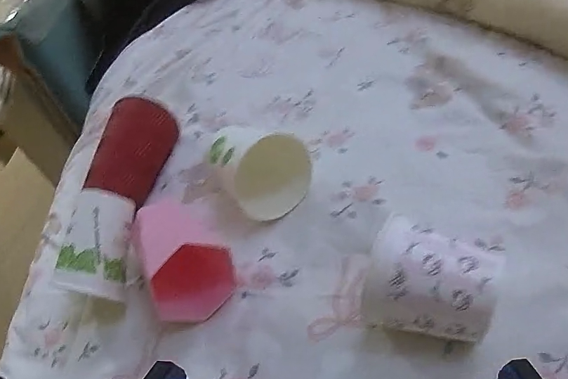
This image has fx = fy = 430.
If you stood where the camera is, facing the same way, which way, left or right, would you turn your head to look straight at the red ribbed cup near (135,154)?
=> left
To swap the places of the Hello Kitty cup near (430,284) and the green-print paper cup near (93,249), which way in the image must the green-print paper cup near (93,249) move, left or right?
=> right
Using pixel coordinates with the origin at the top-left corner, does the green-print paper cup near (93,249) have a larger x value than the pink faceted cup near (184,266)?
=> no
Were this image turned on its side counterclockwise, would the Hello Kitty cup near (430,284) be shown below or above the pink faceted cup near (184,266)?
=> above
